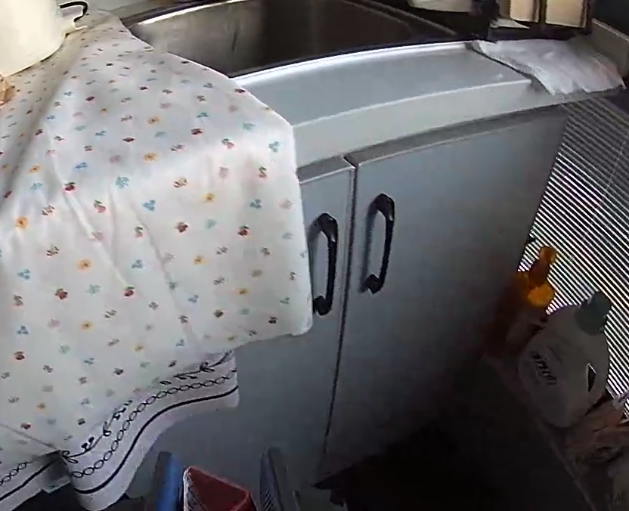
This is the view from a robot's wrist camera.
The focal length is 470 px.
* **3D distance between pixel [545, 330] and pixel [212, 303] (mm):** 618
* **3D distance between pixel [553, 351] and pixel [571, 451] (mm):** 183
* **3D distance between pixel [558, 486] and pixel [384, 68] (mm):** 754
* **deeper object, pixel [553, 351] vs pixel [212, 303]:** pixel [553, 351]
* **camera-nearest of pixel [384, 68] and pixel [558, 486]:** pixel [384, 68]
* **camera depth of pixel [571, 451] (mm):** 681
